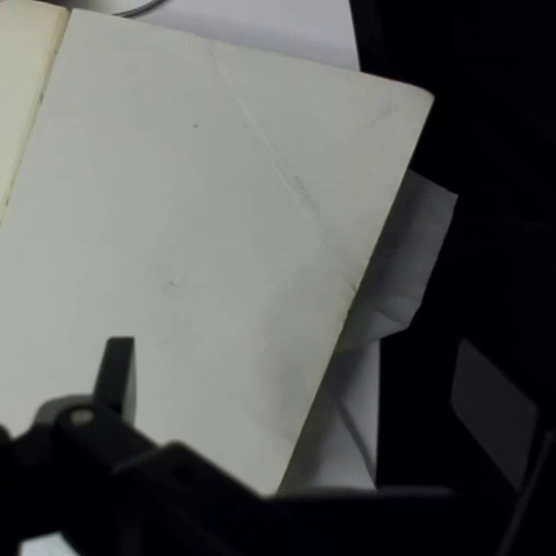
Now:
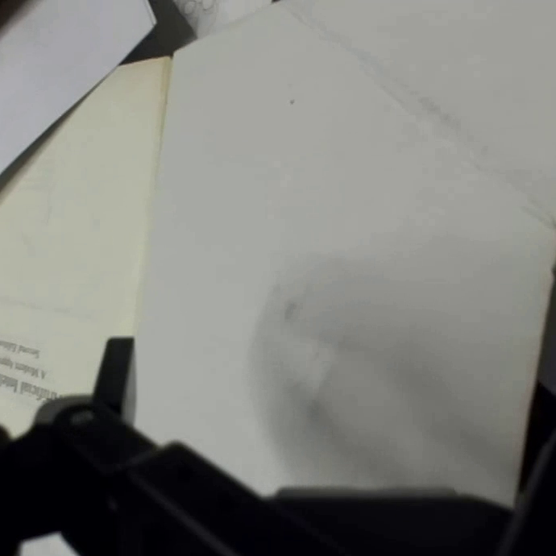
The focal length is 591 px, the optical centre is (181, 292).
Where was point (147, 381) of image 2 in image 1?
out of view
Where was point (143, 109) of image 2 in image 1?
[31, 49]
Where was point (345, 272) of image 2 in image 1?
[178, 251]
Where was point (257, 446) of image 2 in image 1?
[81, 373]
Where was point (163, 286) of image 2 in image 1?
[22, 222]
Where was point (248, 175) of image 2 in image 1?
[117, 146]
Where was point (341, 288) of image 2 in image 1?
[172, 262]
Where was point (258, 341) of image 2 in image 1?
[98, 289]
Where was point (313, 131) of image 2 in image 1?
[178, 127]
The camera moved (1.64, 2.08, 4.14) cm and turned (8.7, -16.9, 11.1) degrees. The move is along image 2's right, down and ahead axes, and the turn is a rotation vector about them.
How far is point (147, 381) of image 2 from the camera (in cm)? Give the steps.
Match in image 1: out of view, so can't triangulate
Depth by eye ≈ 26.4 cm
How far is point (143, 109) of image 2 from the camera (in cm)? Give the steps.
Match in image 1: (31, 49)
Lens distortion: small
With the camera's turn undone = (31, 49) rotated by (-8.7, 16.9, -11.1) degrees = (179, 170)
Parallax in y = 170 - 109 = 61 px
Pixels from centre = 170 - 292 = -122 px
Depth = (focal length × move down - pixels from centre × move ahead) / parallax = (591 × 2.08 - (-122) × 4.14) / 61 = (1229.28 - (-505.08)) / 61 = 1734.36 / 61 = 28.4 cm
